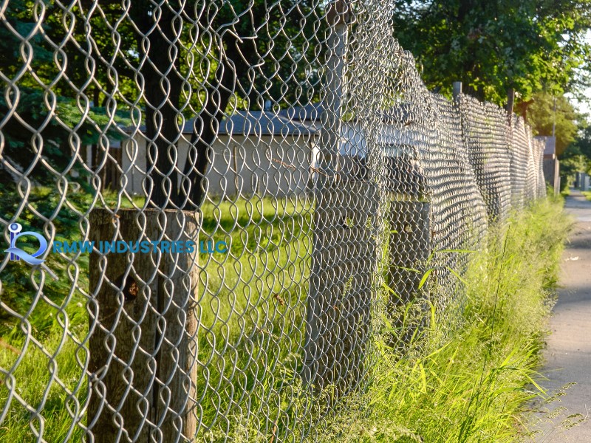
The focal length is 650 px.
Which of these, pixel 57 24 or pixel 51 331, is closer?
pixel 51 331

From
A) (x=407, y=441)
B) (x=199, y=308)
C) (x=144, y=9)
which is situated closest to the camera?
(x=199, y=308)

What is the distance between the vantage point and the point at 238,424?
2.36 metres

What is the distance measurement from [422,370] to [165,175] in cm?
213

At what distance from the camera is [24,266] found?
4.45 metres

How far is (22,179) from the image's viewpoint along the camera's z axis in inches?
50.8

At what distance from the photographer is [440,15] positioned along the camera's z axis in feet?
60.1

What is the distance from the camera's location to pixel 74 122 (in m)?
4.64

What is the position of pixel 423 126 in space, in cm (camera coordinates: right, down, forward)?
(95, -70, 482)

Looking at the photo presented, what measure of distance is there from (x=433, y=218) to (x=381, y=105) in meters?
1.10

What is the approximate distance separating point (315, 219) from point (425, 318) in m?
1.80

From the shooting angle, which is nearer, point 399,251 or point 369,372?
point 369,372

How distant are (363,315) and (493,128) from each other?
263 inches

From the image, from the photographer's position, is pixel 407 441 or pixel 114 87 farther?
pixel 407 441

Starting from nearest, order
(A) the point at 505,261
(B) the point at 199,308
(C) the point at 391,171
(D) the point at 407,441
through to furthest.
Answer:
(B) the point at 199,308 → (D) the point at 407,441 → (C) the point at 391,171 → (A) the point at 505,261

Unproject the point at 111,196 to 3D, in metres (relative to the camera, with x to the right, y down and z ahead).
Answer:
(-1.79, -0.25, 6.36)

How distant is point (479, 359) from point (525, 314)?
125 cm

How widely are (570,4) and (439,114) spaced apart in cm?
1514

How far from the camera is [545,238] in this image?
984 cm

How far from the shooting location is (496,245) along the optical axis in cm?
737

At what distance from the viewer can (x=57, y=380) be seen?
1.38 m

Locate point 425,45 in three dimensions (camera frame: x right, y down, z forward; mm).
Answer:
(3564, -4843, 17953)

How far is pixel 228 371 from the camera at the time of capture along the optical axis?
4023 mm
